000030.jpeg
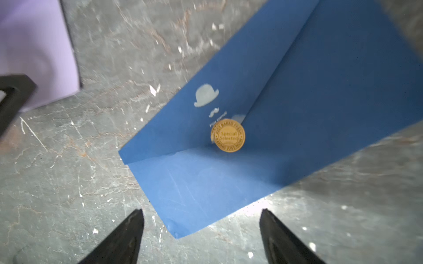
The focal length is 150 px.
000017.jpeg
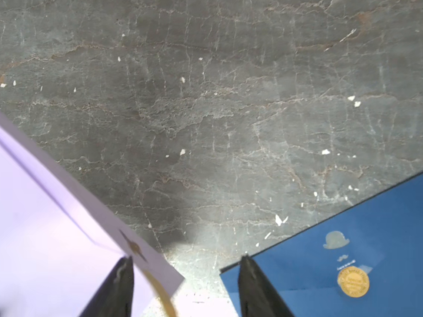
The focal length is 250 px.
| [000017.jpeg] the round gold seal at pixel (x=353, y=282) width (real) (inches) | 1.0 |
